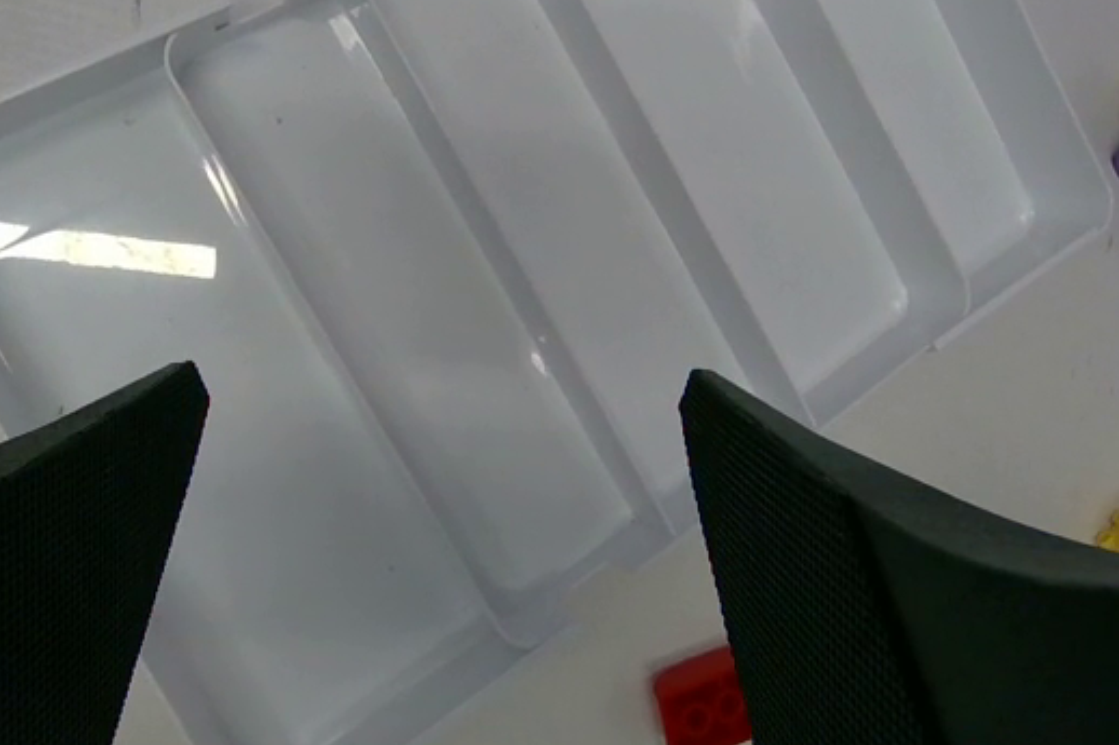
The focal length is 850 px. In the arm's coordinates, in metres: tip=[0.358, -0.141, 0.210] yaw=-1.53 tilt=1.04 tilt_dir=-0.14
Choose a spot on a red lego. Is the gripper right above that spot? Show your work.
Red lego: pixel (698, 692)
Spot straight below the gripper: (320, 386)
Error right in the picture ≈ 0.159 m
Error up in the picture ≈ -0.126 m
Picture right, in the arm's axes = (cos(yaw), sin(yaw)) = (cos(-1.53), sin(-1.53)) = (0.041, -0.999)
Picture up, in the arm's axes = (-sin(yaw), cos(yaw)) = (0.999, 0.041)
Move = error right × picture right + error up × picture up = 0.159 × (0.041, -0.999) + (-0.126) × (0.999, 0.041) = (-0.119, -0.164) m
Goal = tip + move = (0.358, -0.141) + (-0.119, -0.164) = (0.239, -0.305) m
Distance to move = √((-0.119)² + (-0.164)²) = 0.203 m
Lined up (within 0.02 m)? 0.203 ≥ 0.02, so no
